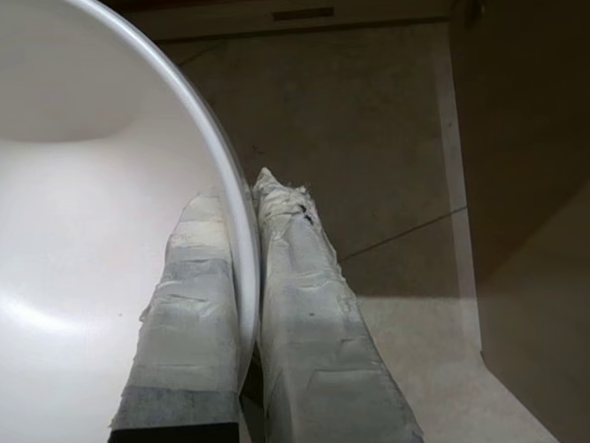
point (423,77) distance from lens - 760 millimeters.
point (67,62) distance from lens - 130 millimeters.
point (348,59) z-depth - 767 millimeters.
